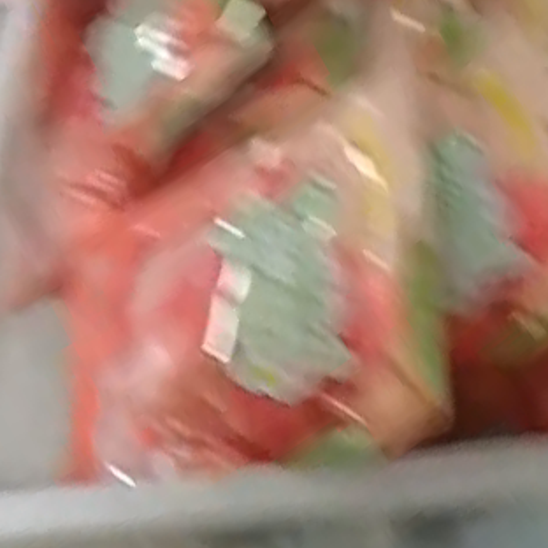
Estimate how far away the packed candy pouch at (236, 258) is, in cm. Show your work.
Edges: (343, 91), (343, 462)
Physical size ≈ 16.6 cm
Apparent size = 462 - 91 = 371 px
Focal length ≈ 1030 px
Distance from the camera = focal length · physical size / apparent size = 1030 · 16.6 / 371 = 46.1 cm
